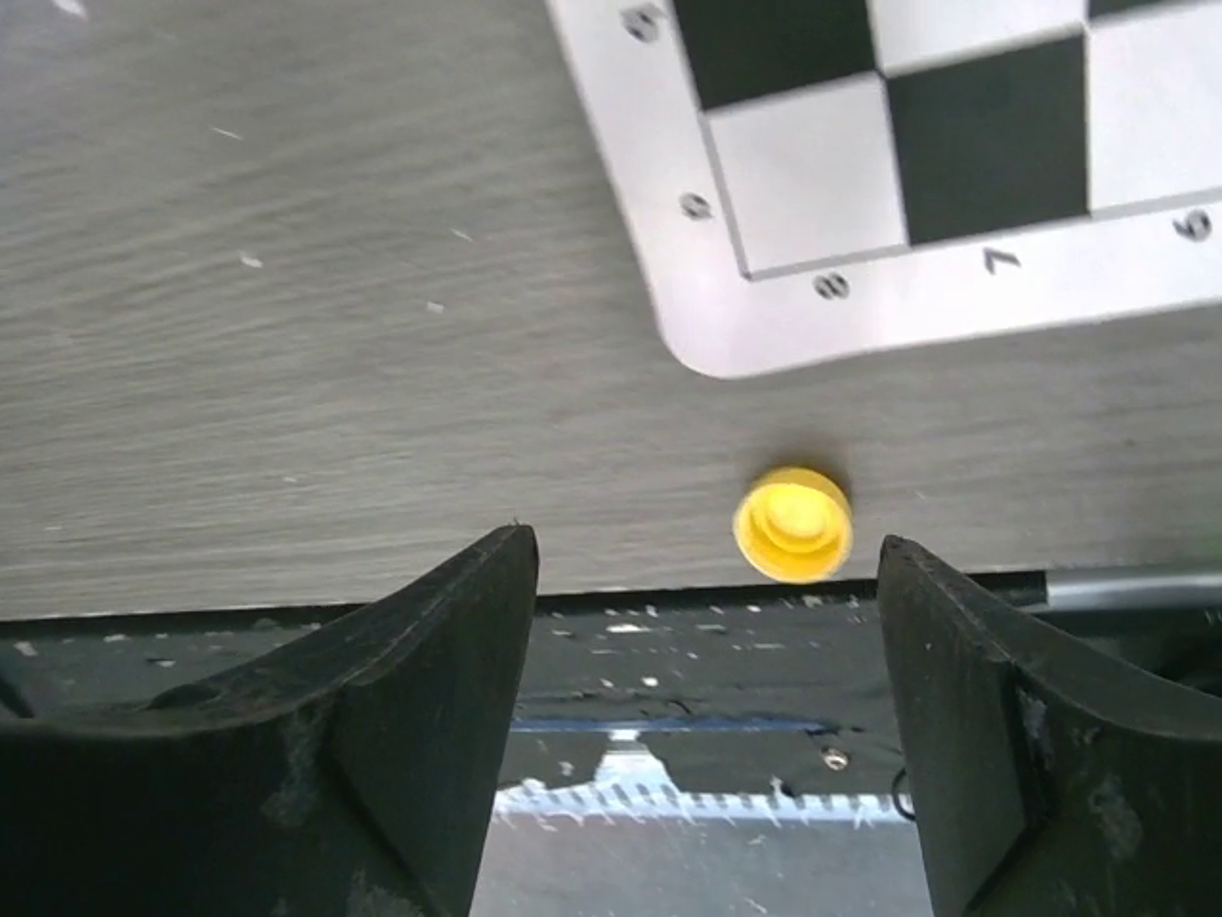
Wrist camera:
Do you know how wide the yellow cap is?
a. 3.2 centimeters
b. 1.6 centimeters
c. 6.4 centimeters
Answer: a.
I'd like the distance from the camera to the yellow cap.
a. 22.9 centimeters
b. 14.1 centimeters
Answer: a.
